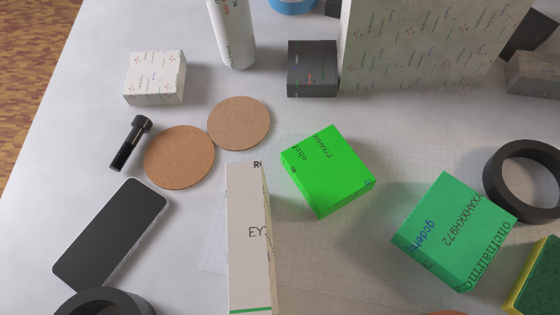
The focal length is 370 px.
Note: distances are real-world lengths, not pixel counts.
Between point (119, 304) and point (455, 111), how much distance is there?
0.47 meters

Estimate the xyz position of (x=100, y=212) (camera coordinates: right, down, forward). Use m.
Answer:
(-0.220, 0.067, 0.461)

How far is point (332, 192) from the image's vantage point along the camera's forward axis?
43.3cm

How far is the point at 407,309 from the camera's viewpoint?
1.312 ft

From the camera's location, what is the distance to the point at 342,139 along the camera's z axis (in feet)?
1.52

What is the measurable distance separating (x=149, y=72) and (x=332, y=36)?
27.9cm

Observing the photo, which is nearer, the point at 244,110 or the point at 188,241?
the point at 188,241

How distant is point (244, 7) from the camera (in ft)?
1.53

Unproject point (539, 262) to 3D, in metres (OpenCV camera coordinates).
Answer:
(0.266, 0.108, 0.384)

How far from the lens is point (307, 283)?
41.7 cm

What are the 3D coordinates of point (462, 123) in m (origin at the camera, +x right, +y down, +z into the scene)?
(0.243, -0.045, 0.498)

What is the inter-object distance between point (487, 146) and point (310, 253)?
0.27 m

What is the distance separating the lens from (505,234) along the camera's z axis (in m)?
0.39

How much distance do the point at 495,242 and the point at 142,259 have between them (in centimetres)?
39.0

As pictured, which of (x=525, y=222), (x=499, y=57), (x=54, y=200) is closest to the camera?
(x=525, y=222)

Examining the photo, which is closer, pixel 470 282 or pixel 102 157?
pixel 470 282

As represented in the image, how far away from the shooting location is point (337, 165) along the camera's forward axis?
0.45m

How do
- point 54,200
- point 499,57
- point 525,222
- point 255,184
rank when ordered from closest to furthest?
point 255,184 → point 525,222 → point 54,200 → point 499,57

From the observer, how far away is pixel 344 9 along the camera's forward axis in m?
0.44

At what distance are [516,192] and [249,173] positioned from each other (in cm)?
32.5

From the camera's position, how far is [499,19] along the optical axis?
0.42 metres

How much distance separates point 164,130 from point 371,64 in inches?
11.40

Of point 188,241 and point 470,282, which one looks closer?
point 470,282
